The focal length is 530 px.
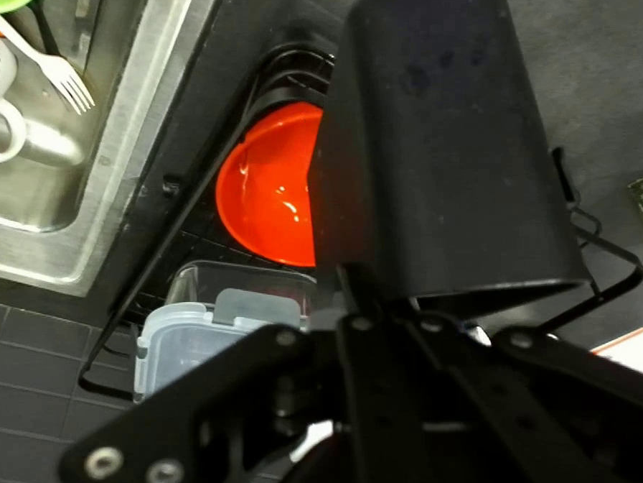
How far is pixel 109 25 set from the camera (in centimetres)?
47.4

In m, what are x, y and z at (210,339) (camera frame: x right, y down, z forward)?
(-0.077, 0.068, 0.360)

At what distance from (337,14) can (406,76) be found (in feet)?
0.81

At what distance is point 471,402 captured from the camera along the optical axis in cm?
9.6

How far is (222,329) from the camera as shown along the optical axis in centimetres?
35.1

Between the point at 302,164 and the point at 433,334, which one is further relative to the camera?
the point at 302,164

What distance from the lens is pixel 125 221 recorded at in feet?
1.63

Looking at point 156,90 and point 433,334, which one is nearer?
point 433,334

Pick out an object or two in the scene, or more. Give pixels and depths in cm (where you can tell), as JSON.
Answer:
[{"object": "sink", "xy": [120, 157], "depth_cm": 43.2}, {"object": "lidded clear box", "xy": [191, 341]}, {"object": "red bowl", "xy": [268, 185], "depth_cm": 38.5}]

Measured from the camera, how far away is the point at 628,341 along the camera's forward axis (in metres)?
0.73

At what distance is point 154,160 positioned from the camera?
0.44 metres

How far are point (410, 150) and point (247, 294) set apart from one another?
9.46 inches

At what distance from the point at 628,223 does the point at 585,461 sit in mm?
524

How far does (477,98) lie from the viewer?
13.4cm

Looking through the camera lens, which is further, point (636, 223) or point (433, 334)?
point (636, 223)

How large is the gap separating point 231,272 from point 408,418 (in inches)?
12.79

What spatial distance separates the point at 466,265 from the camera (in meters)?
0.12

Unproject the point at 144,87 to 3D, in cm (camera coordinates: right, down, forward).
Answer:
(-13.2, -11.5, 38.3)
